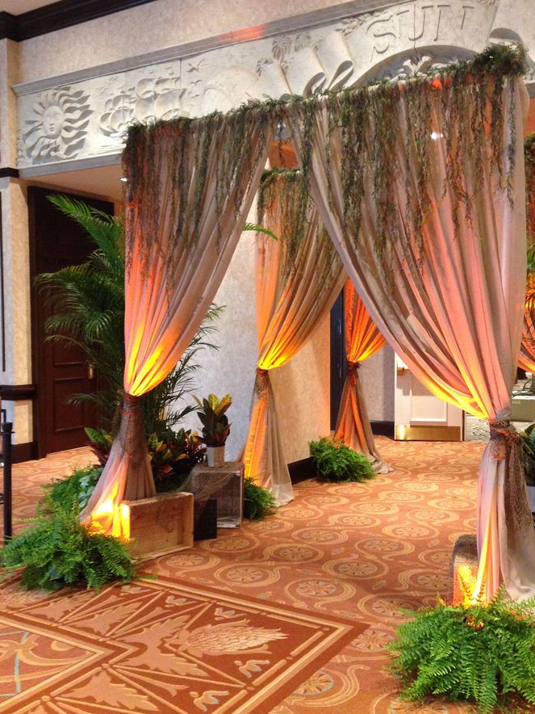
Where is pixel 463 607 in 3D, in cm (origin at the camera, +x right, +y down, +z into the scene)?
(79, 101, 289)

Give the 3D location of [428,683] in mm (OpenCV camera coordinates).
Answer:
(594, 1201, 2628)

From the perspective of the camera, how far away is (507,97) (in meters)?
3.01

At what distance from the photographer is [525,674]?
2603 millimetres

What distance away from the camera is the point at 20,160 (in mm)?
7027

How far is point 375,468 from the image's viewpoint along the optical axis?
22.4 feet

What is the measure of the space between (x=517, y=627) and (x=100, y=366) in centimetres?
321

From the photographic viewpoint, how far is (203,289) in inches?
160

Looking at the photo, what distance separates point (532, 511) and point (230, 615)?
1661 mm

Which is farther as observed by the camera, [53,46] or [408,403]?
[408,403]

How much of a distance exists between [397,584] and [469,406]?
1.23 m

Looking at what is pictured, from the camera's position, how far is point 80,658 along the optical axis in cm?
298

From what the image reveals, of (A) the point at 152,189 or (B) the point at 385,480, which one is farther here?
(B) the point at 385,480

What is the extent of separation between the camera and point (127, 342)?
166 inches

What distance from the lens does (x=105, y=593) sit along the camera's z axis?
370 cm

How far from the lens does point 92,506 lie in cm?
424

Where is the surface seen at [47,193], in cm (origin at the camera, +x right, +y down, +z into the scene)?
(-223, -166, 732)

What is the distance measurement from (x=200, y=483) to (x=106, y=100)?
3.62 meters

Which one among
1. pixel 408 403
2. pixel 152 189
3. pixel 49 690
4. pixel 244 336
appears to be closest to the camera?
pixel 49 690

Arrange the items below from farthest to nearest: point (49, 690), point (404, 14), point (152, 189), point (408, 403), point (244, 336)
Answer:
point (408, 403)
point (244, 336)
point (404, 14)
point (152, 189)
point (49, 690)

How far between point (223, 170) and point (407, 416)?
530 centimetres

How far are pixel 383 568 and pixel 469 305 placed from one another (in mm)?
1785
